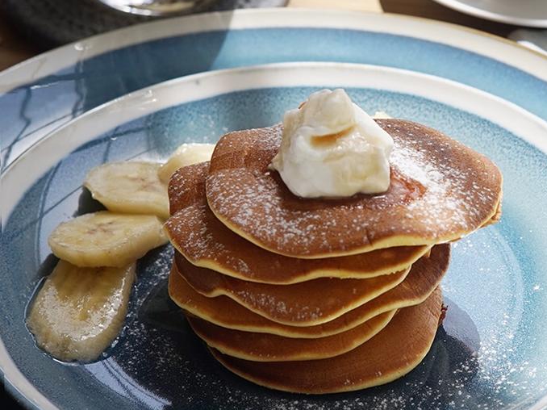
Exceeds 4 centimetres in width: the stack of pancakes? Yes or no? yes
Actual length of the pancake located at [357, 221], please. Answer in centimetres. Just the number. 9.2
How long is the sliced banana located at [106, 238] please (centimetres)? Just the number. 3.9
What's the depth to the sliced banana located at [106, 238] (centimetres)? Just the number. 52.8
